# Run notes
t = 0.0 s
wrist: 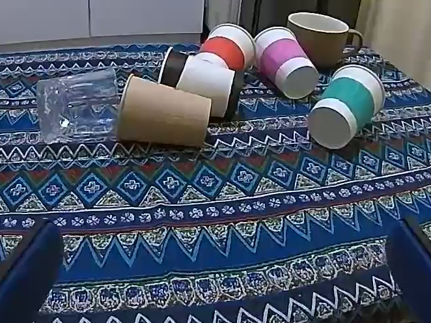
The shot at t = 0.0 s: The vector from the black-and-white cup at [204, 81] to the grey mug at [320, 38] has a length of 235 millimetres.
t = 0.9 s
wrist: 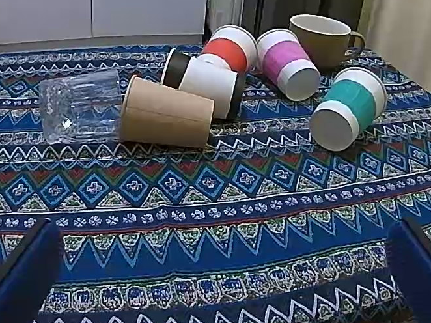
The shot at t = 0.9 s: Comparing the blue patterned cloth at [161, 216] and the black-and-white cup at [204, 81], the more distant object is the black-and-white cup.
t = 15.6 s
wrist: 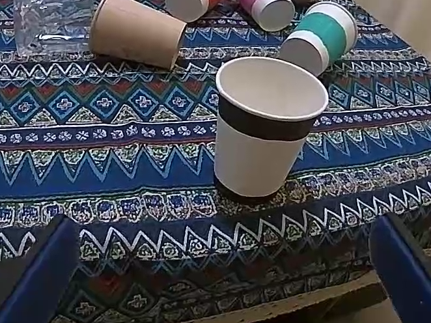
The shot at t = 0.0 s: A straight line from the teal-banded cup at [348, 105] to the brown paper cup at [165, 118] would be 190 millimetres long.
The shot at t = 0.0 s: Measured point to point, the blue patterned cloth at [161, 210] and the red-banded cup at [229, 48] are 254 millimetres apart.
